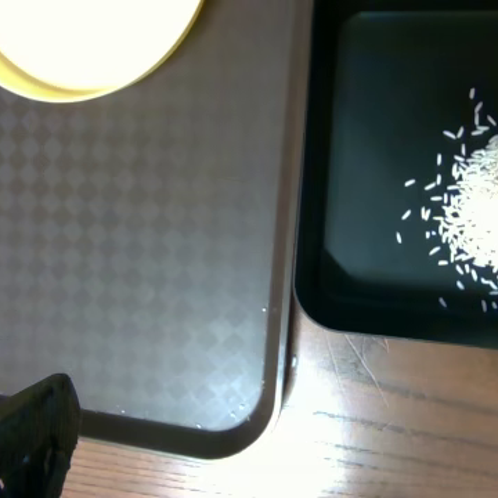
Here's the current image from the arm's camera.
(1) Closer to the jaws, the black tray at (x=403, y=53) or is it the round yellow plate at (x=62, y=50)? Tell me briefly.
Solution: It's the black tray that's closer.
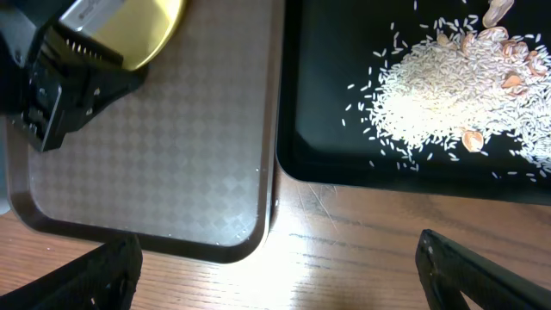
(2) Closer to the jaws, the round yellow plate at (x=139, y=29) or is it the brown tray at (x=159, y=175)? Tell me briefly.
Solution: It's the brown tray that's closer.
